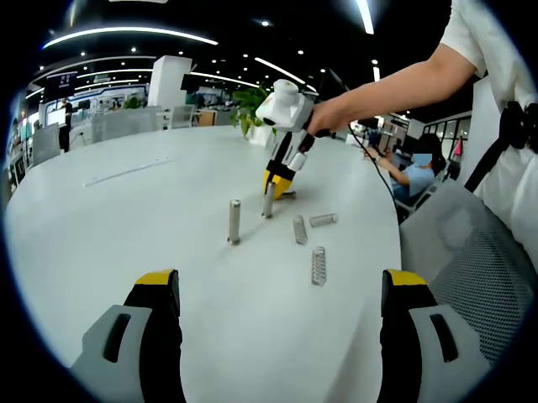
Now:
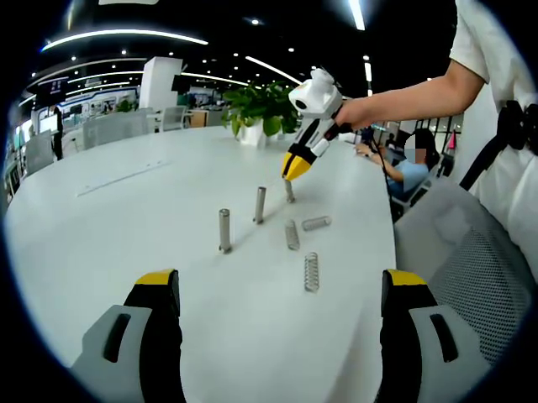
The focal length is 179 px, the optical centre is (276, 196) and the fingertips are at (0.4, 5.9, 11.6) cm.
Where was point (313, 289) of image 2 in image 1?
[319, 282]
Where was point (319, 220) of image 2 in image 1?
[326, 217]
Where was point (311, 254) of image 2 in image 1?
[318, 249]
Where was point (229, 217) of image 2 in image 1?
[239, 207]
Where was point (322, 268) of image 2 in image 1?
[329, 262]
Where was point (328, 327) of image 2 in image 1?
[333, 321]
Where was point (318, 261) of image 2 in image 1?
[325, 255]
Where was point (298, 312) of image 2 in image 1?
[304, 305]
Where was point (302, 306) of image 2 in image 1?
[307, 301]
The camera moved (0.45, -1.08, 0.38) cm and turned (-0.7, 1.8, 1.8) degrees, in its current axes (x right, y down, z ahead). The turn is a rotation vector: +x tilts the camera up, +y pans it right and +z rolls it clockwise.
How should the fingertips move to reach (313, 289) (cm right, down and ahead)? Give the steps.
In image 1: (319, 282)
Lens distortion: too large to triangulate
Depth by eye: about 17.9 cm
Right of the camera: about 4.1 cm
Down from the camera: about 10.5 cm
From the fingertips = (right, down, depth) - fingertips = (4.1, 10.5, 17.9) - (0.4, 5.9, 11.6) = (3.7, 4.6, 6.3) cm
Between the fingers? no
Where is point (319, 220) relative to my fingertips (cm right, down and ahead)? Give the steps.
In image 1: (326, 217)
Lens distortion: small
Corrected for the turn = (326, 217) rotated by (0.7, -1.8, -1.8) degrees = (321, 213)
Shift in y = 213 - 220 = -7 px, too small to triangulate
Depth by eye: about 29.0 cm
Right of the camera: about 7.1 cm
Down from the camera: about 4.0 cm
From the fingertips = (right, down, depth) - fingertips = (7.1, 4.0, 29.0) - (0.4, 5.9, 11.6) = (6.7, -1.9, 17.4) cm
Between the fingers? no
